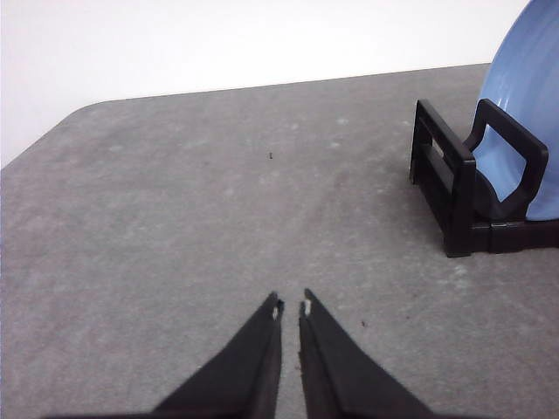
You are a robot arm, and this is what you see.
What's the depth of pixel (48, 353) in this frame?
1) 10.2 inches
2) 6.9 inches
1
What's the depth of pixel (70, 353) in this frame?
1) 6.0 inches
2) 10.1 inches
2
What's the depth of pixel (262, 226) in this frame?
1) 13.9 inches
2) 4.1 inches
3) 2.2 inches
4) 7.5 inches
1
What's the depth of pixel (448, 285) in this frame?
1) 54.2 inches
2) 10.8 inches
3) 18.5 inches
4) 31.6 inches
2
